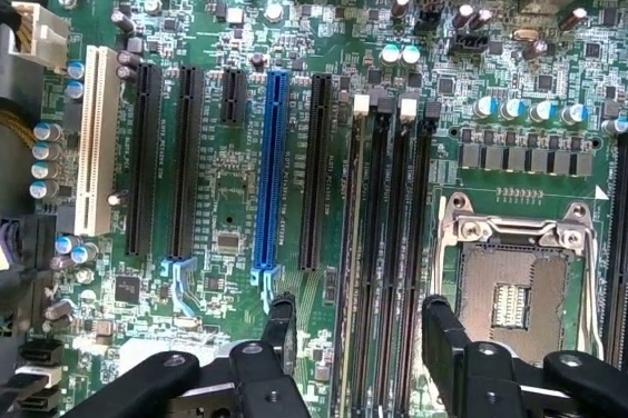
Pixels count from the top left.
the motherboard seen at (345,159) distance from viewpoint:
8 inches
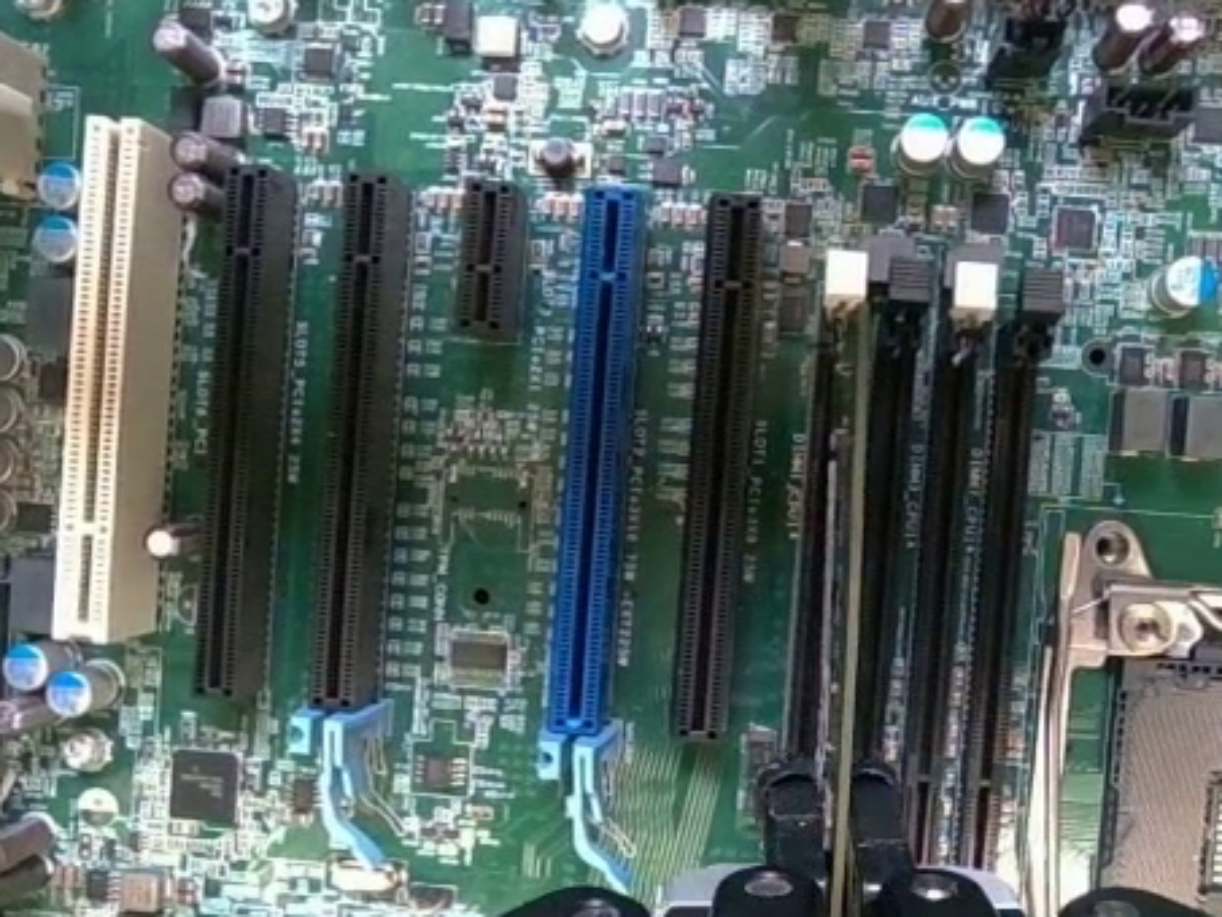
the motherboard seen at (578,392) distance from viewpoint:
7 inches
